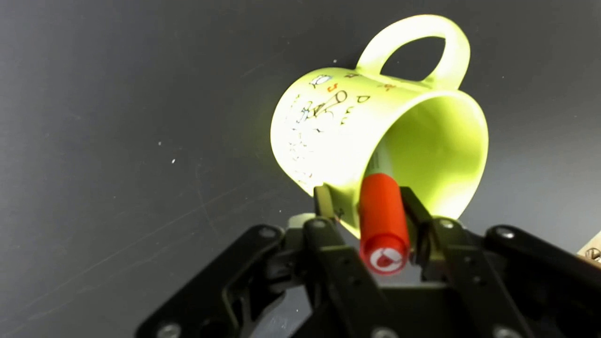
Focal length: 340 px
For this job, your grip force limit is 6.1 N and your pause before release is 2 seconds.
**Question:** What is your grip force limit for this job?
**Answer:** 6.1 N

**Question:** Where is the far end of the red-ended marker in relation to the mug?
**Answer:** Inside the mug

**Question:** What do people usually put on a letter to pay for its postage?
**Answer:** A stamp

**Question:** From where this photo was taken, how far away is the spot at x=127, y=127?
**Answer:** 18.9 centimeters from the camera.

**Question:** the lime-green cup located at x=324, y=135 vs the marker located at x=383, y=211, which is further away
**Answer:** Probably the lime-green cup.

**Question:** Which is closer to where the photo was taken from, the spot at x=162, y=41 or the spot at x=177, y=196?
**Answer:** The spot at x=162, y=41 is closer.

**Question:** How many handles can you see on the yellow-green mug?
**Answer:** The mug has one handle.

**Question:** quick q: the spot at x=170, y=114 farther from cam than the spot at x=291, y=232? Yes or no?
**Answer:** yes

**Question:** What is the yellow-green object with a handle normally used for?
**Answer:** Holding drinks

